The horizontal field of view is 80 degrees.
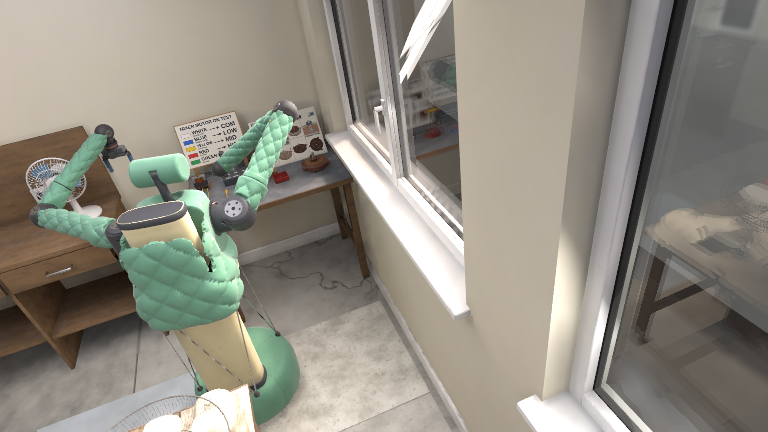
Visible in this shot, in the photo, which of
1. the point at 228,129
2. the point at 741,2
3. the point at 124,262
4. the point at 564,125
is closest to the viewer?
the point at 564,125

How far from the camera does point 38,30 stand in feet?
7.565

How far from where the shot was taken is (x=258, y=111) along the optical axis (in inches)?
114.25

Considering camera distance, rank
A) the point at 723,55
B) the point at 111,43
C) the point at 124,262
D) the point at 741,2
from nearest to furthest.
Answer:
the point at 124,262
the point at 741,2
the point at 723,55
the point at 111,43

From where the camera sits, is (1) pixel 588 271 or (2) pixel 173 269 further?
(2) pixel 173 269

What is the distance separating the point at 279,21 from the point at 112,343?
2268mm

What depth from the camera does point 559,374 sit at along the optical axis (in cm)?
119.8

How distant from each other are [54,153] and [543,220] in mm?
2758

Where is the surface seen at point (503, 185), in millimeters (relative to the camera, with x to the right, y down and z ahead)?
(277, -71, 1065)

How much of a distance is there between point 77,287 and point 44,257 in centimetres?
72.9

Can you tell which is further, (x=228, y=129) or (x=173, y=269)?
(x=228, y=129)

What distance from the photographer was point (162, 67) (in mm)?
2586

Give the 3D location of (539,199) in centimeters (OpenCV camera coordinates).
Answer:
(31.9, -3.4, 94.2)

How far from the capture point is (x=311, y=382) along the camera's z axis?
2490mm

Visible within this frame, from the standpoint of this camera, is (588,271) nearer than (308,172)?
Yes

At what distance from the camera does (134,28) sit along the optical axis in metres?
2.447

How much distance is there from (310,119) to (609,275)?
2296 mm

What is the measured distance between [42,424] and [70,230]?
1266mm

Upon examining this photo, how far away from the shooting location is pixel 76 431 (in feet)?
7.991

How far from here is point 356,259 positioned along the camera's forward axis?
10.801ft

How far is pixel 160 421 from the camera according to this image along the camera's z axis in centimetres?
128.8

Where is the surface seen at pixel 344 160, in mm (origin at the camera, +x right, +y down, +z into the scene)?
(-219, -308, 2547)

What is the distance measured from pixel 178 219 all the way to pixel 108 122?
135.9 cm
